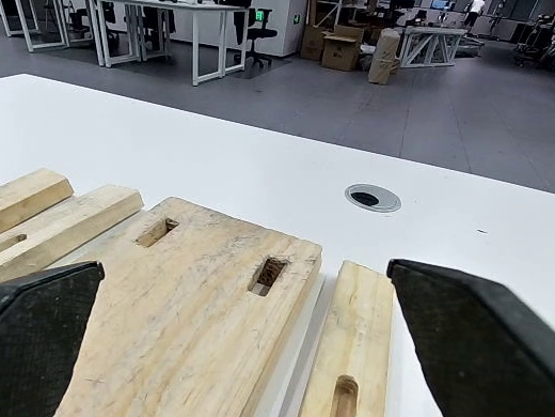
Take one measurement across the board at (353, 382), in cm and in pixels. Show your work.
Real size: about 3.7 cm
Opposite edges: (310, 372), (385, 391)
Size in the image = sqrt((385 - 310)^2 + (391 - 372)^2) = 77 px
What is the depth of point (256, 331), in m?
0.174
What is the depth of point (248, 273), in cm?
21.0
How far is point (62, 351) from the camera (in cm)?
7.6
